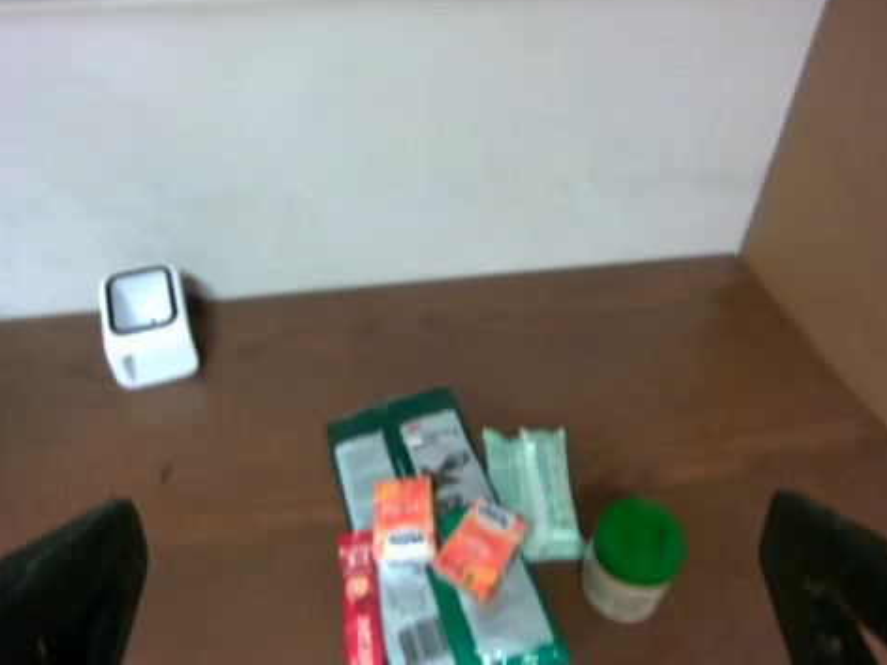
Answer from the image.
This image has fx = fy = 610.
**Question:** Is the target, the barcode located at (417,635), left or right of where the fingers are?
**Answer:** From what I can see, left.

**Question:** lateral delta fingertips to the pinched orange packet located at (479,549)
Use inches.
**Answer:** Roughly 1.1 inches right.

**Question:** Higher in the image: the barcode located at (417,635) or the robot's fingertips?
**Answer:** The robot's fingertips are higher in the image.

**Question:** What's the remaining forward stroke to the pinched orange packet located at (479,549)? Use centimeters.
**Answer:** Approximately 30.8 centimeters.

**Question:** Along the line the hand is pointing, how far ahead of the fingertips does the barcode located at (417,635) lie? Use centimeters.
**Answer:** 26.4 centimeters forward.

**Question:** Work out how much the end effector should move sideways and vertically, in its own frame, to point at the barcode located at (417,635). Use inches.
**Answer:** You'd move 0.9 inches left and 14.0 inches down.

